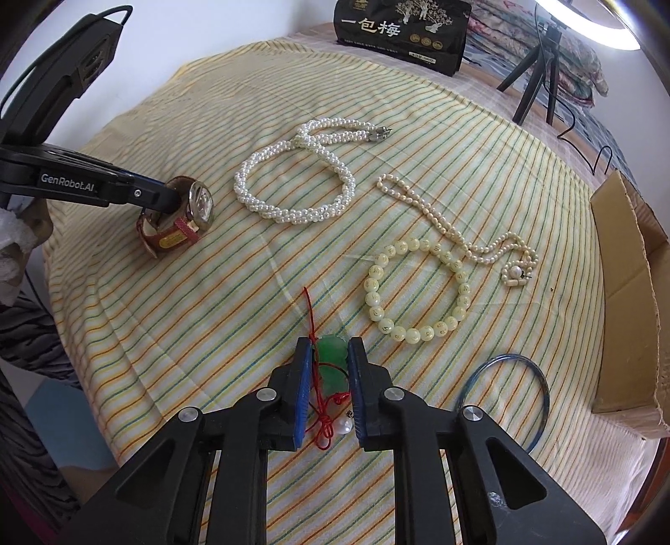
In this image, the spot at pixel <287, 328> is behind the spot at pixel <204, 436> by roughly 7 cm.
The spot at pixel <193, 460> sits 5 cm from the camera.
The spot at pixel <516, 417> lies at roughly 10 cm from the camera.
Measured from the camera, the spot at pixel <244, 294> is 13 cm away.
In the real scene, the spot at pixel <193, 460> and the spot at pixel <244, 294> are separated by 9 cm, point to point.
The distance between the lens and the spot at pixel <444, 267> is 14 cm.
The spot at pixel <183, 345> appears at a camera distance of 12 cm.
